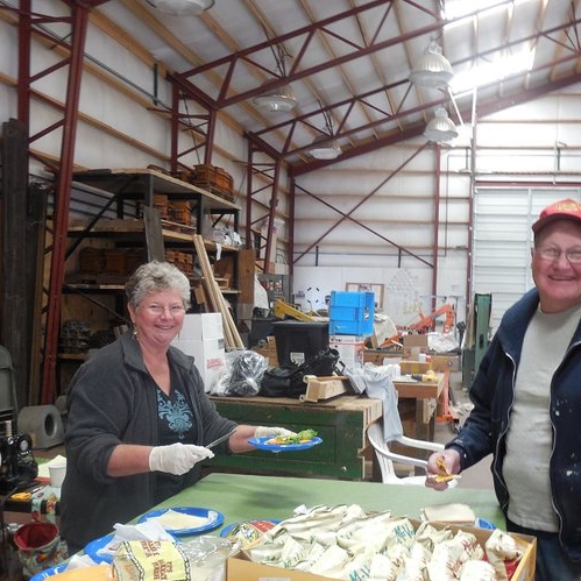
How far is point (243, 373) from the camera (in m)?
3.879
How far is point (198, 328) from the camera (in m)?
3.715
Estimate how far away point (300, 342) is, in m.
3.916
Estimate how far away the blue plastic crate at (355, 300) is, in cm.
492.6
